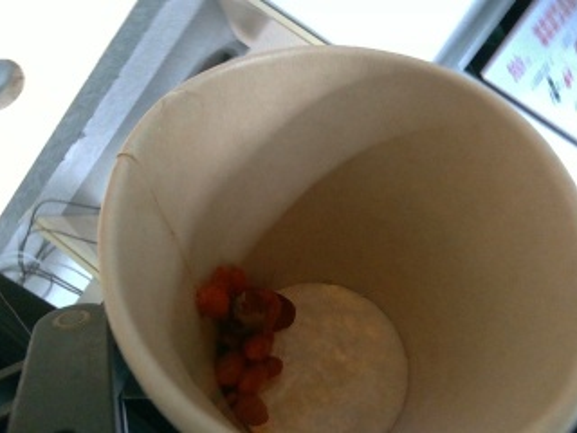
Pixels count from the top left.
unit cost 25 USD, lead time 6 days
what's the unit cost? 25 USD
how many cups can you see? one
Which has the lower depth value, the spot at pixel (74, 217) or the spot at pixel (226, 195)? The spot at pixel (226, 195).
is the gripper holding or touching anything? looks close to the cup, can't tell if it's touching
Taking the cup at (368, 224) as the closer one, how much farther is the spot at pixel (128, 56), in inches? 48.3 inches.
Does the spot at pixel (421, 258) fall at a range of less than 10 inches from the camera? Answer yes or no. Yes.
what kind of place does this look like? indoors, a desk or workspace with a screen and cables
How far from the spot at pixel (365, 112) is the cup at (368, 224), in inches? 1.9 inches.
